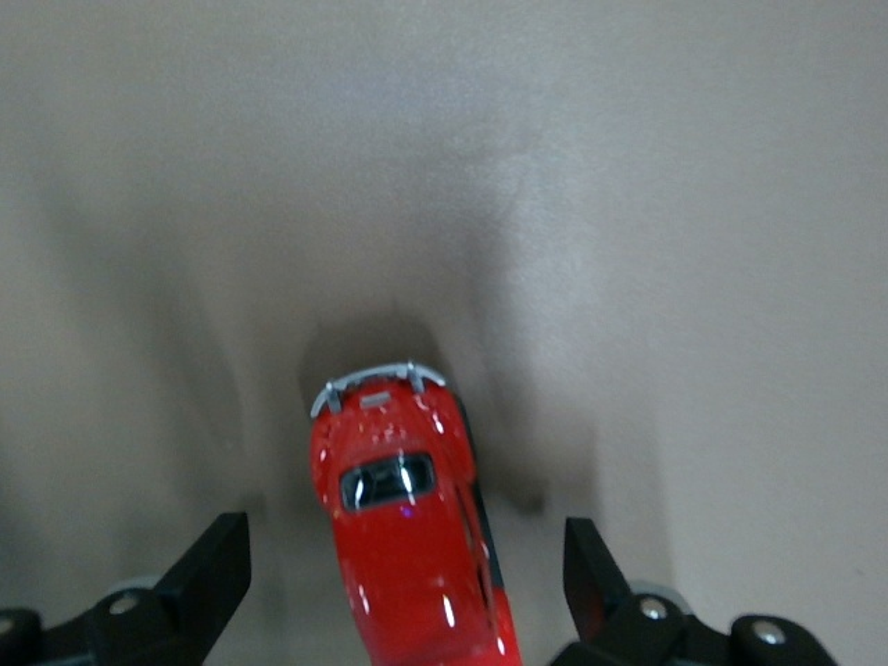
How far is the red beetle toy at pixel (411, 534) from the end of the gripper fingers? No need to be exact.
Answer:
36 millimeters.
